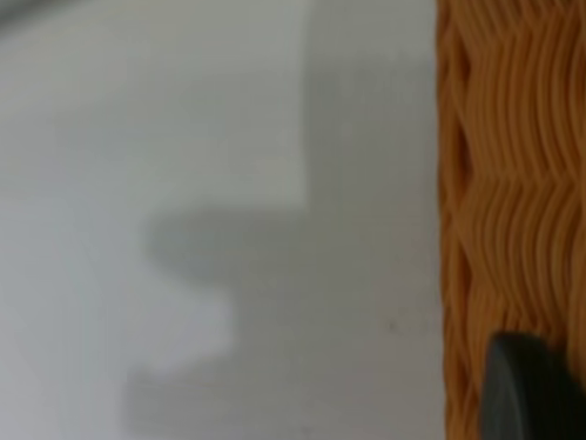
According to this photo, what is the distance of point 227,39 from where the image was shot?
326mm

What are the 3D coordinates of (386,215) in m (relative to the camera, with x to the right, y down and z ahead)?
(0.041, -0.002, 0.316)

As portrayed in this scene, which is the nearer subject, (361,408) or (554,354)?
(554,354)

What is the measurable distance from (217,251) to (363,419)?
0.311ft

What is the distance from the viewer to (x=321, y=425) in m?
0.30

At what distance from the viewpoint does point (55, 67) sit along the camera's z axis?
323mm

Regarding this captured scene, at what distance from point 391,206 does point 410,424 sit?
0.305 ft

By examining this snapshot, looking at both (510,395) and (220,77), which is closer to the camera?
(510,395)

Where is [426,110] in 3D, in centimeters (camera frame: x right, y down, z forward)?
(5.9, -4.9, 32.1)

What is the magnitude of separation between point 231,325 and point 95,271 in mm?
63

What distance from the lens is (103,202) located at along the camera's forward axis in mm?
315

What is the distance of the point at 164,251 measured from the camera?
1.025 feet

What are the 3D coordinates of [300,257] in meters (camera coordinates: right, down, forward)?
(0.003, 0.016, 0.313)

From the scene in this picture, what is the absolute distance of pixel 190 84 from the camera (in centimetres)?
32.3

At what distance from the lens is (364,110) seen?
0.32 m

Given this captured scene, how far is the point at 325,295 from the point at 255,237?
0.131 feet

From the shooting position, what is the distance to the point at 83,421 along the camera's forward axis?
11.95 inches

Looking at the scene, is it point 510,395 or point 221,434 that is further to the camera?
point 221,434

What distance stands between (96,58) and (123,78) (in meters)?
0.01

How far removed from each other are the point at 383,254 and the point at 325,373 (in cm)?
5.7

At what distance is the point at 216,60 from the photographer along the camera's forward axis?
325 millimetres
